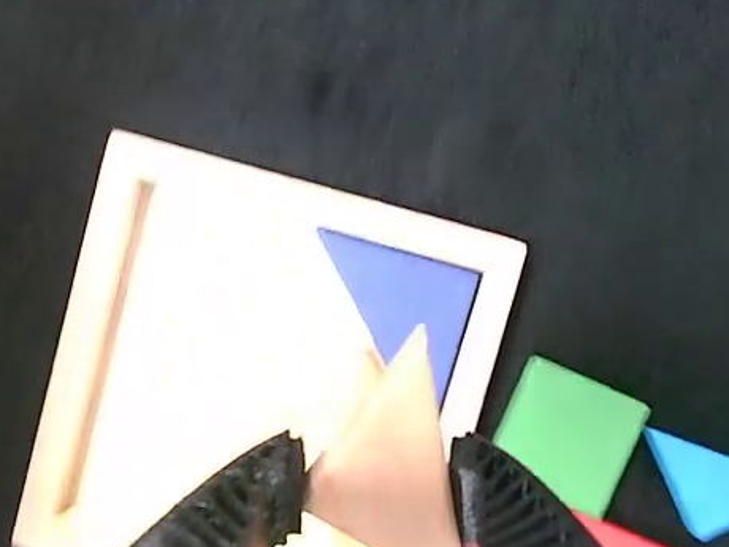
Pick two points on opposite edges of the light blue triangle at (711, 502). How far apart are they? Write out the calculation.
Actual size ≈ 2.6 cm
Edges: (698, 539), (728, 455)
Size in the image = sqrt((728 - 698)^2 + (539 - 455)^2) = 89 px
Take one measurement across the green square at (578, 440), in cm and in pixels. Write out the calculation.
Actual size ≈ 3.8 cm
Edges: (506, 407), (627, 463)
Size in the image = sqrt((627 - 506)^2 + (463 - 407)^2) = 133 px
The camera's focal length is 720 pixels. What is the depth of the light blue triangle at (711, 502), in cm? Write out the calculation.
Depth = focal length * actual size / size in the image = 720 * 2.6 / 89 = 21.0 cm
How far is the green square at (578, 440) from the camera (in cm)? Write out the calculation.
Depth = focal length * actual size / size in the image = 720 * 3.8 / 133 = 20.6 cm
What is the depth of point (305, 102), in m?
0.21
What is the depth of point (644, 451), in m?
0.21
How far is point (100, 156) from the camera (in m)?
0.21
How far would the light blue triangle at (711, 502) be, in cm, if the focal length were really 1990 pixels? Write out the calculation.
Depth = focal length * actual size / size in the image = 1990 * 2.6 / 89 = 58.1 cm
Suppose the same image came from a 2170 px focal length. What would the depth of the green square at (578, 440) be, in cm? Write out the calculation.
Depth = focal length * actual size / size in the image = 2170 * 3.8 / 133 = 62.0 cm
